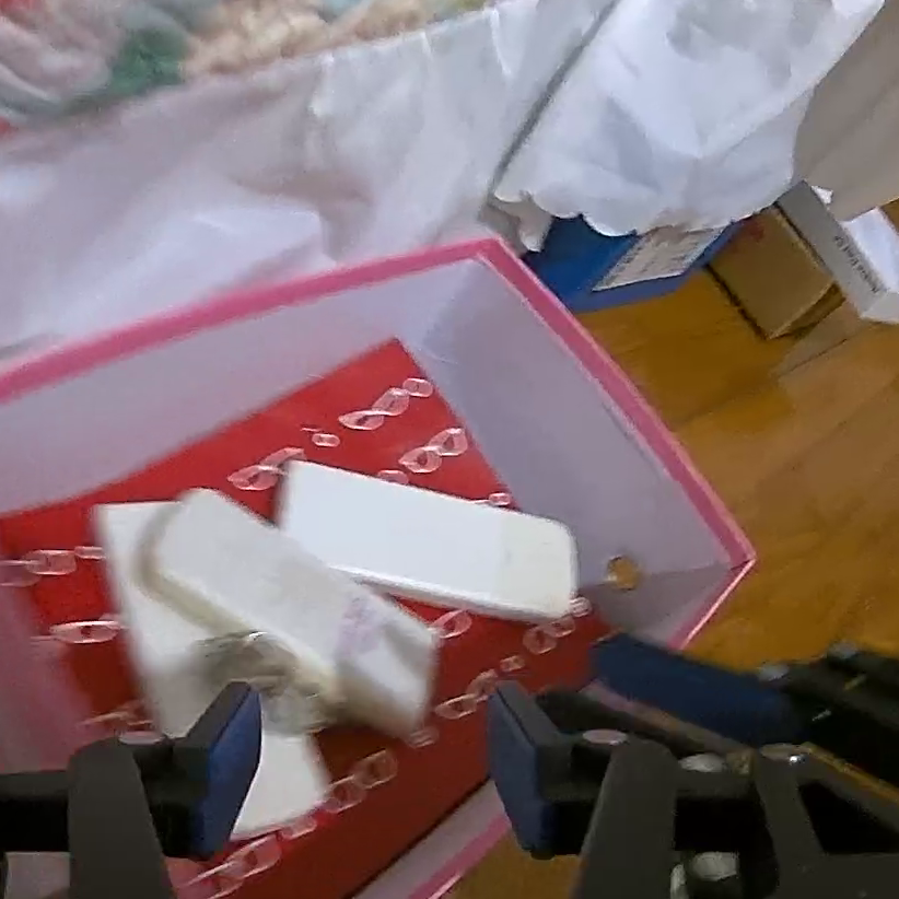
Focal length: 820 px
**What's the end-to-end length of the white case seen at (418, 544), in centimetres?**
14.5 cm

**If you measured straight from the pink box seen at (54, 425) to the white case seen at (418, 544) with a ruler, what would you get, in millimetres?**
169 mm

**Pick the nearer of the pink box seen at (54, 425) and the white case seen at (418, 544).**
the pink box

